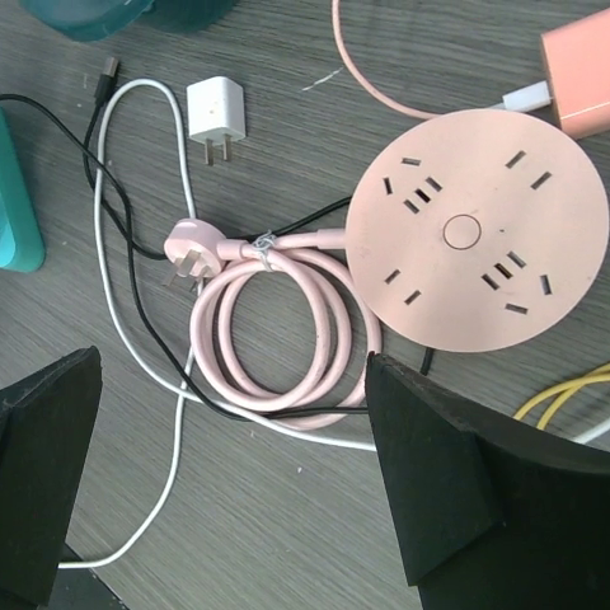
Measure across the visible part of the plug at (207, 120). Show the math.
Real size ≈ 3.2 cm
Edge pixels: (188, 122), (244, 118)
Size in the image = √((244 − 188)² + (122 − 118)²) = 56 px
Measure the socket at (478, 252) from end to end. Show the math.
Real size ≈ 9.8 cm
Edge pixels: (478, 109), (478, 351)
Size in the image = 351 − 109 = 242 px
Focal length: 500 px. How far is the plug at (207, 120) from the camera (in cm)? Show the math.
Distance from the camera = focal length × real size ÷ size in the image = 500 × 3.2 ÷ 56 = 28.6 cm
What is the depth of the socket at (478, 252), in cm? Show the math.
Distance from the camera = focal length × real size ÷ size in the image = 500 × 9.8 ÷ 242 = 20.2 cm
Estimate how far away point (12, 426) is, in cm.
9.4
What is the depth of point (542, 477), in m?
0.06
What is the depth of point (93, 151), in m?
0.36
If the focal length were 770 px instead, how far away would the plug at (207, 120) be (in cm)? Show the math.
Distance from the camera = focal length × real size ÷ size in the image = 770 × 3.2 ÷ 56 = 44.0 cm
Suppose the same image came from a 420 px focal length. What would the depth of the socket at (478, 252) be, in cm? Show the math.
Distance from the camera = focal length × real size ÷ size in the image = 420 × 9.8 ÷ 242 = 17.0 cm
